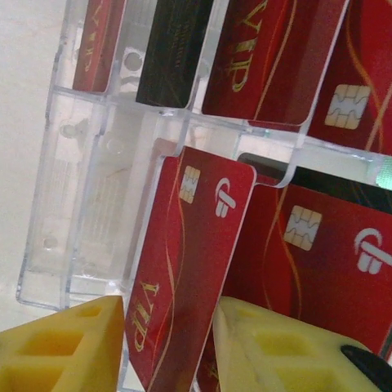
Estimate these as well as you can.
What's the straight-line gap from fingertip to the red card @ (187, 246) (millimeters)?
20 millimeters.
